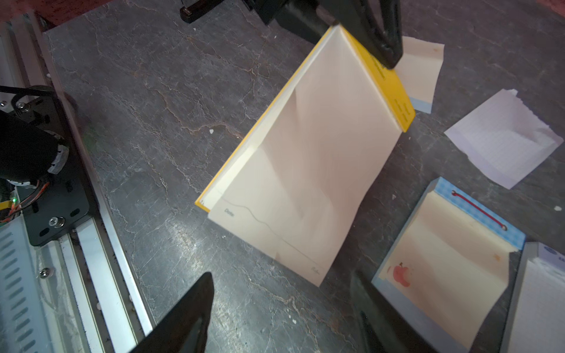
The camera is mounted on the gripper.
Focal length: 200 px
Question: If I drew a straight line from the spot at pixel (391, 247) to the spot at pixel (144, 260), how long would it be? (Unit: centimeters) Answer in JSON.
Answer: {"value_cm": 27.4}

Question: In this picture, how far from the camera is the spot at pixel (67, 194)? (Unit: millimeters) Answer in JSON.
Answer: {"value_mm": 237}

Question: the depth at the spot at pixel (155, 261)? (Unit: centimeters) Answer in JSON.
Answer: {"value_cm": 22.1}

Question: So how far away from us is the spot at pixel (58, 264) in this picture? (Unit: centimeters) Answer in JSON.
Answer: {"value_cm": 21.9}

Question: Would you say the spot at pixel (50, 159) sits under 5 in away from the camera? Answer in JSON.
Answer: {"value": false}

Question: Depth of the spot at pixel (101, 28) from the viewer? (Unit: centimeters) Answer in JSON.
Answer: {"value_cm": 34.0}

